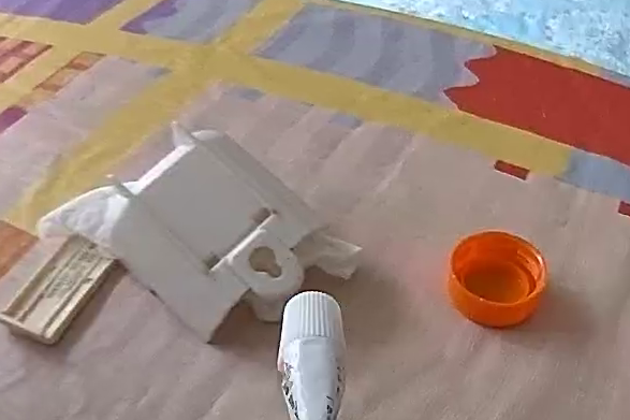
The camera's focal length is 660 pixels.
How broad is the small orange cap?
approx. 3.0cm
